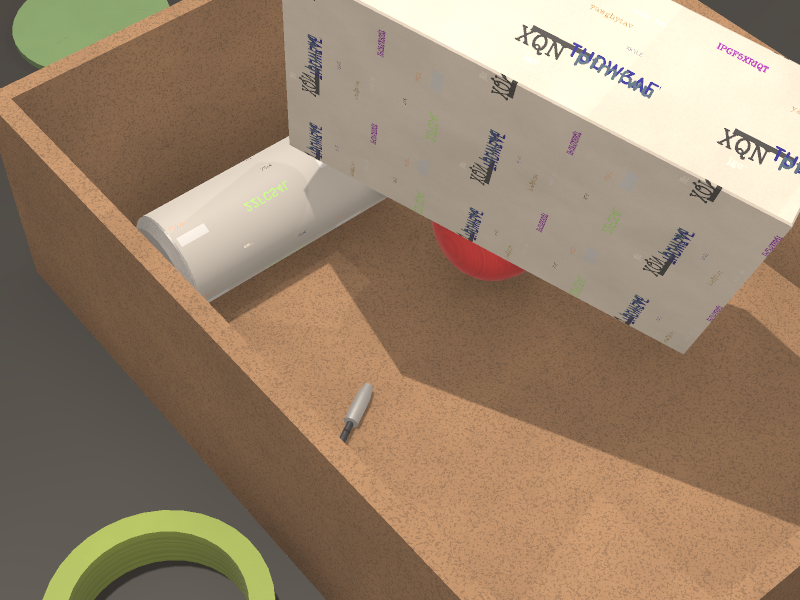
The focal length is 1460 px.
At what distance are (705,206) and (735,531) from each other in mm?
176

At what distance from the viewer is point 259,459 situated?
60.7 centimetres

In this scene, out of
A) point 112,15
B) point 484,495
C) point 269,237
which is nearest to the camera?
point 484,495

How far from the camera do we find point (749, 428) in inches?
26.96

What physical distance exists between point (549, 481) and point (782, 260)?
0.582 feet

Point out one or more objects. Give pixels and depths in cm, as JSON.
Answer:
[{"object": "can", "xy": [253, 217], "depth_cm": 71.6}]

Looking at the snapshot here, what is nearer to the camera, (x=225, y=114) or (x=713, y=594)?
(x=713, y=594)

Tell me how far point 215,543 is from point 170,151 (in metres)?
0.229

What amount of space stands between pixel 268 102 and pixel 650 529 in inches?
12.11

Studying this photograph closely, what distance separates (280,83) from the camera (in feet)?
2.566

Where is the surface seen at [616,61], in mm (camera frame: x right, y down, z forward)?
(80, -88, 541)

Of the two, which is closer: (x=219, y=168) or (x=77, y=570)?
(x=77, y=570)

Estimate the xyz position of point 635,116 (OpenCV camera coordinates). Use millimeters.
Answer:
(86, -67, 535)

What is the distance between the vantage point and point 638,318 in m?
0.673

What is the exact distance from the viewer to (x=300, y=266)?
0.756m

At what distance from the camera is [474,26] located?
0.543 metres

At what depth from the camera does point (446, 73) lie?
21.97 inches

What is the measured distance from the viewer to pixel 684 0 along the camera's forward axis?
0.707 m
